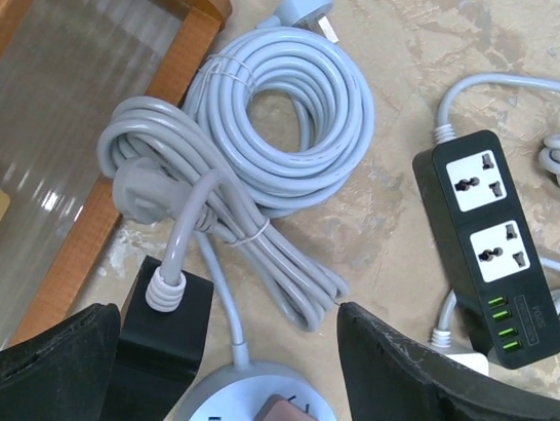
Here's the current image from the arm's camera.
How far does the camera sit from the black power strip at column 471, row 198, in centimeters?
It's about 29.1 centimeters away.

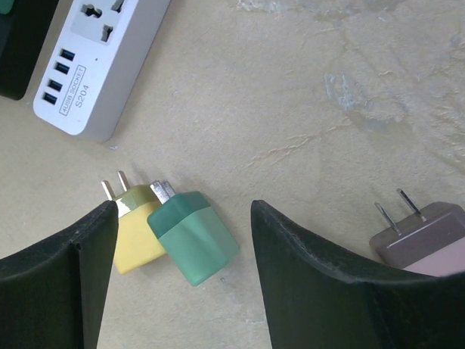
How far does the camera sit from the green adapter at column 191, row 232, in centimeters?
It's about 18.3 centimeters away.

